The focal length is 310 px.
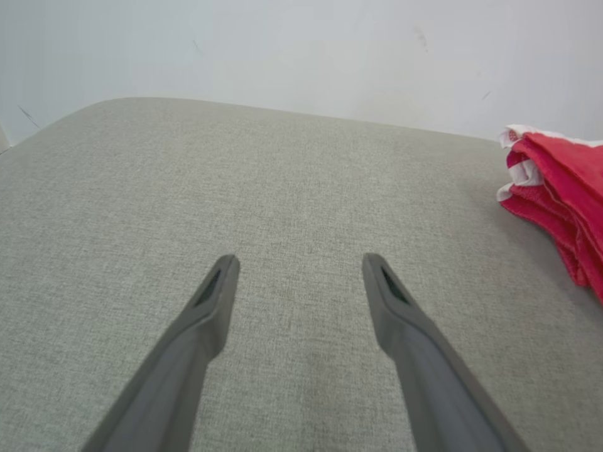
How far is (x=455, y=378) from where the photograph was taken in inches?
2.42

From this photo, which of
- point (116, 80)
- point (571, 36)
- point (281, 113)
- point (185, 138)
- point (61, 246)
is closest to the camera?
point (61, 246)

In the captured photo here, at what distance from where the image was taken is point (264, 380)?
0.143 m

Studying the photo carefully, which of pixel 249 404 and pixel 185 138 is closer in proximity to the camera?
pixel 249 404

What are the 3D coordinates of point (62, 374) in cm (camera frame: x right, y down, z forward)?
(-11.0, 6.9, 13.7)

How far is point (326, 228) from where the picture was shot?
212 mm

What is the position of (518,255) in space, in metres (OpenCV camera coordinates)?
(0.145, 0.020, 0.210)

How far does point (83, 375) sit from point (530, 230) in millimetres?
291

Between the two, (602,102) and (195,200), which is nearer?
(195,200)

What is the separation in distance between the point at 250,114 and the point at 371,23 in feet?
1.097

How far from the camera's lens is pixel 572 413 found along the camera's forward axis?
14.4 centimetres

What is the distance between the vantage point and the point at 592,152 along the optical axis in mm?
201

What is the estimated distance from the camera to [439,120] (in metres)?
0.639

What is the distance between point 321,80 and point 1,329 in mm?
602

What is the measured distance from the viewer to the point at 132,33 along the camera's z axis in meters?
0.584

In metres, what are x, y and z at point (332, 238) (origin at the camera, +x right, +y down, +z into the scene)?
(0.020, 0.009, 0.206)

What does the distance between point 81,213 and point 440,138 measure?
35.9 cm

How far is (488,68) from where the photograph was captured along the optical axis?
566mm

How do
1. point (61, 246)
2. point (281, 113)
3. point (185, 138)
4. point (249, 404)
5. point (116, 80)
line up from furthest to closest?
point (116, 80), point (281, 113), point (185, 138), point (61, 246), point (249, 404)

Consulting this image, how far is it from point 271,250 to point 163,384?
0.443ft

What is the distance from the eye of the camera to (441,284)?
0.613 ft

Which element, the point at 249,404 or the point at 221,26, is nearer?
the point at 249,404
